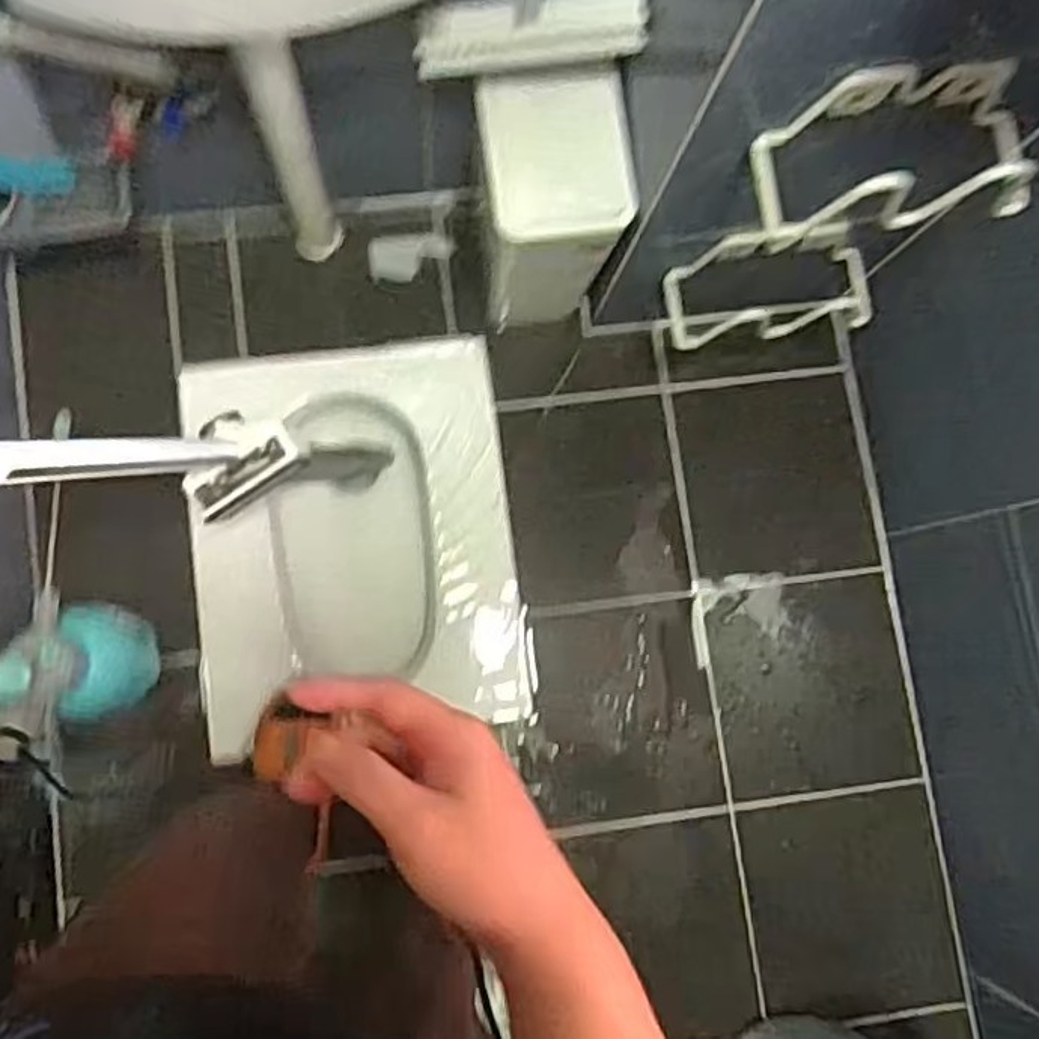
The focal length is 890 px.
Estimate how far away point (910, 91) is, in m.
0.746
